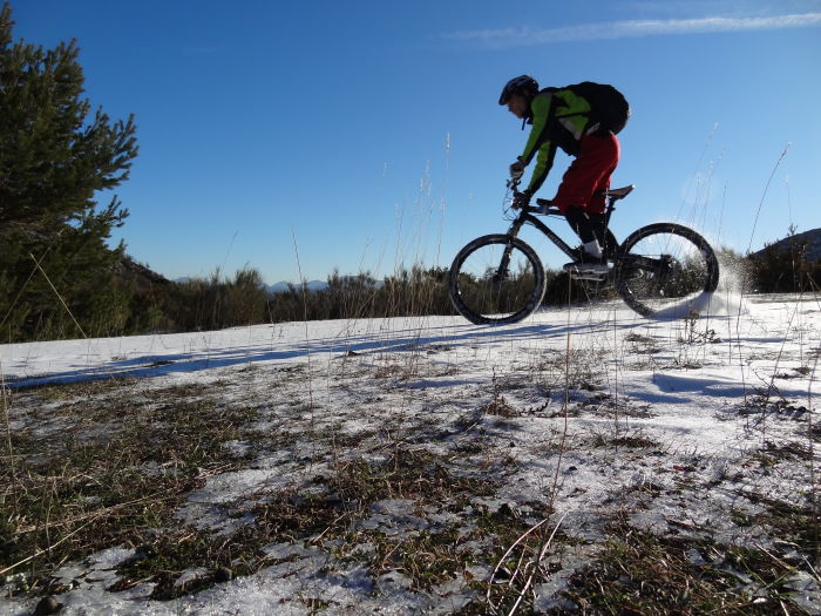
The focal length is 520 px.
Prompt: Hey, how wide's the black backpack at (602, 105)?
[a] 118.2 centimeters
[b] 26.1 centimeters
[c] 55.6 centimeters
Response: b

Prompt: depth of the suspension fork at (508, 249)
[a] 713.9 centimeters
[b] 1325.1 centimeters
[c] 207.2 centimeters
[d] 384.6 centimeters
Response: d

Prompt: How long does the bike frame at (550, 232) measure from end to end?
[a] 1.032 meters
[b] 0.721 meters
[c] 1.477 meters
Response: b

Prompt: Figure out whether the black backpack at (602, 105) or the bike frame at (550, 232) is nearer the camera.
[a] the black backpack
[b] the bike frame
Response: a

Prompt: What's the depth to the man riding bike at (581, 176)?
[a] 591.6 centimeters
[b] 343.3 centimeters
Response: b

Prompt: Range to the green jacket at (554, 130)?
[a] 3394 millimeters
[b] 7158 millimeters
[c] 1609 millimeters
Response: a

